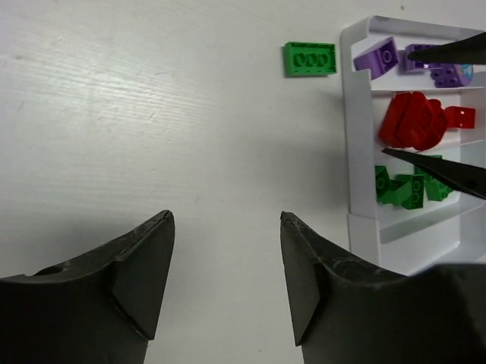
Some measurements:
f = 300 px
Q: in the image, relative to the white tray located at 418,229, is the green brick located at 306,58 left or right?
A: Left
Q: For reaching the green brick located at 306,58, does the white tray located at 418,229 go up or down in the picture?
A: Up
